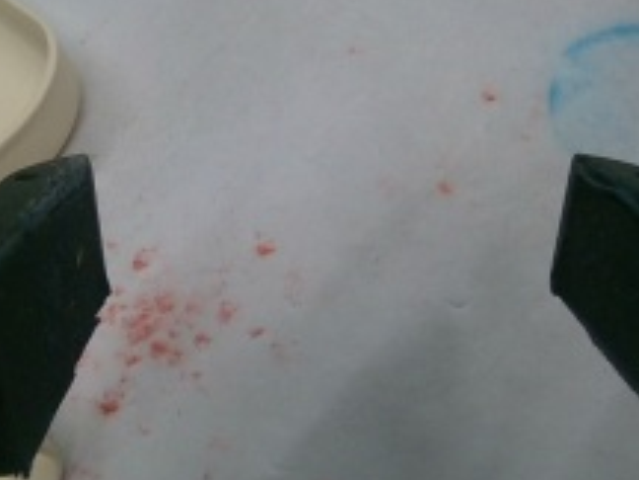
Depth to the surface at (x=288, y=383), please.
Answer: Roughly 5 inches.
Between the surface at (x=119, y=463) and the surface at (x=276, y=31), how far is it?
Answer: Roughly 5 inches.
Give an estimate of the distance between the surface at (x=338, y=54) and the surface at (x=389, y=410).
Answer: Roughly 4 inches.
Which is farther from the spot the photo was taken from, the surface at (x=276, y=31) or the surface at (x=389, y=410)?
Answer: The surface at (x=276, y=31).
Quick one: the surface at (x=338, y=54) nearer the lens than the surface at (x=193, y=395)? Yes or no?
Answer: No.
For this image, determine the depth of the surface at (x=45, y=28).
Answer: Roughly 7 inches.
If I'm looking through this camera, how far away is the surface at (x=119, y=463)?
Answer: Roughly 5 inches.
How far off is the surface at (x=288, y=383) from the surface at (x=45, y=28)?
Answer: Roughly 5 inches.
